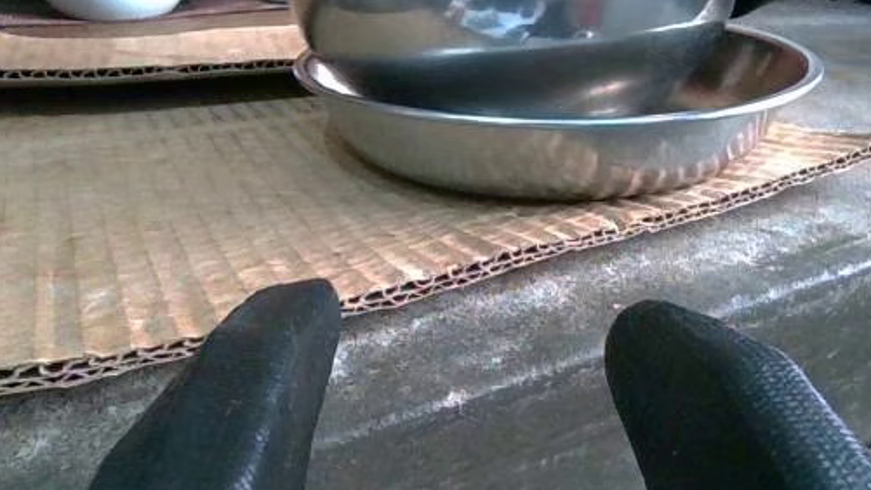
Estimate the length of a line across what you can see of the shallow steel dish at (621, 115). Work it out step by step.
Real size ~ 11.8 cm
Edges: (341, 133), (780, 106)
Size in pixels = sqrt((780 - 341)**2 + (133 - 106)**2) = 440 px
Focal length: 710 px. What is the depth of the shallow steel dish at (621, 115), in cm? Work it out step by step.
Distance from the camera = focal length * real size / size in pixels = 710 * 11.8 / 440 = 19.0 cm
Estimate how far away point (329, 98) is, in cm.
19.5
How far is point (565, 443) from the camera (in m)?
0.153
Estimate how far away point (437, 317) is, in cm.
15.3
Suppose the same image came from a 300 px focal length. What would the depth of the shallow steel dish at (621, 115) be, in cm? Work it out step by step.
Distance from the camera = focal length * real size / size in pixels = 300 * 11.8 / 440 = 8.0 cm
